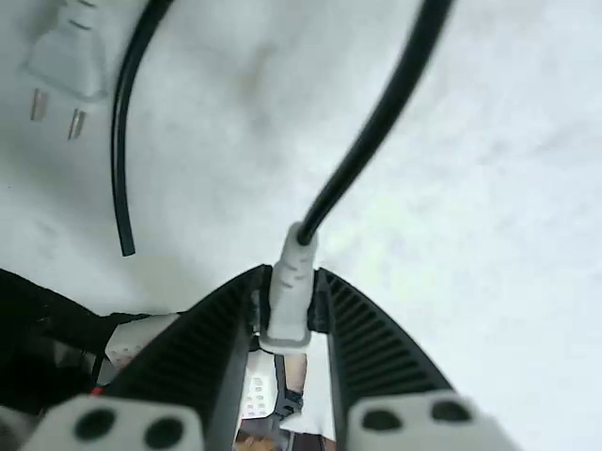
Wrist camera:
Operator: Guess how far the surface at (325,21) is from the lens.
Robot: 0.112 meters.
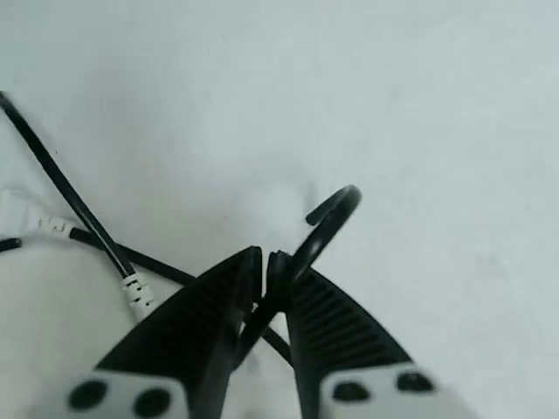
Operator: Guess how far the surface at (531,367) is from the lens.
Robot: 0.150 meters.
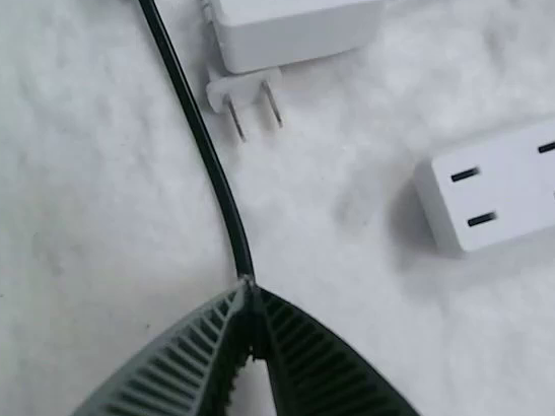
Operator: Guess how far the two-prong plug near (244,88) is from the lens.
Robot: 0.149 meters.
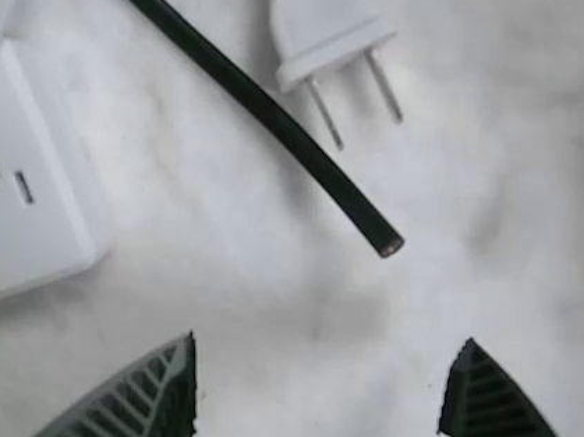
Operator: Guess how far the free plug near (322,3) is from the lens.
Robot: 0.123 meters.
